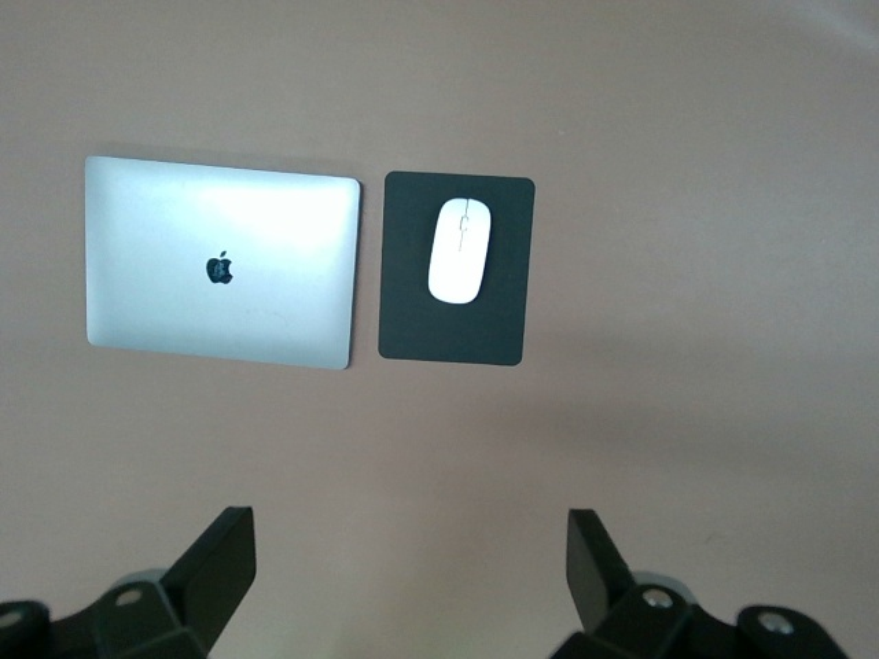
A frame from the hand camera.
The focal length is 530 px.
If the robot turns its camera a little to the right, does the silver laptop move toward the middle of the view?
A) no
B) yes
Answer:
A) no
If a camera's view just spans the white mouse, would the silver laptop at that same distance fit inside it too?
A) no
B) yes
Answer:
A) no
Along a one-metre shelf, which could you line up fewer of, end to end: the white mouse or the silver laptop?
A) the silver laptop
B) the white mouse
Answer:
A) the silver laptop
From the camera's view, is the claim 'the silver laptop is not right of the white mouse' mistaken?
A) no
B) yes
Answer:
A) no
